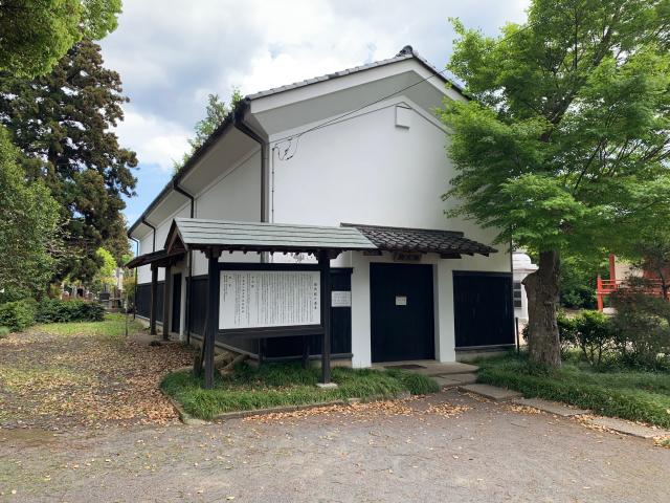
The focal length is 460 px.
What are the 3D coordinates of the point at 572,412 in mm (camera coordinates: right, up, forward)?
(3305, -2240, 6473)

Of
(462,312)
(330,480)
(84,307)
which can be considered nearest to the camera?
(330,480)

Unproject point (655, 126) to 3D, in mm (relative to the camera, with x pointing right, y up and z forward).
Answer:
(4583, 1787, 6633)

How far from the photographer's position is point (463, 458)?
187 inches

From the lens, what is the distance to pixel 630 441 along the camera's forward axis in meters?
5.39

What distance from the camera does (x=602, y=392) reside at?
21.8 feet

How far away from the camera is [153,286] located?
16.5m

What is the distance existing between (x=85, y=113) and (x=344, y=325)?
1891 cm

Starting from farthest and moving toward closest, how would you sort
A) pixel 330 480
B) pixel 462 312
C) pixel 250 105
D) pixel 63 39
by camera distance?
pixel 462 312 → pixel 250 105 → pixel 63 39 → pixel 330 480

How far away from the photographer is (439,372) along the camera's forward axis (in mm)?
8883

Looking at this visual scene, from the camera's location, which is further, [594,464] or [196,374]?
[196,374]

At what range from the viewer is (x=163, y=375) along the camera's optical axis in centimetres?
881

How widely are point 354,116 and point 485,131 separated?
3003 mm

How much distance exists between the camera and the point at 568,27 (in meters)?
7.48

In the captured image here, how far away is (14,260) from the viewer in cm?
1295

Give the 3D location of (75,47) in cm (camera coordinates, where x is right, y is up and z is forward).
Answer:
(-1179, 926, 2112)

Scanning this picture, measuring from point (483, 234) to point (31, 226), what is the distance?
12.0m

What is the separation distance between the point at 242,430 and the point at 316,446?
1044 mm

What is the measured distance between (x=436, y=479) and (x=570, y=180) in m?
5.55

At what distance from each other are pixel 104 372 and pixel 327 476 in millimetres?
6826

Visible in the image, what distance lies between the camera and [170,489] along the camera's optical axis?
12.7ft

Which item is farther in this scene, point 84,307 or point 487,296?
point 84,307

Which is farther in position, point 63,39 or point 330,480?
point 63,39
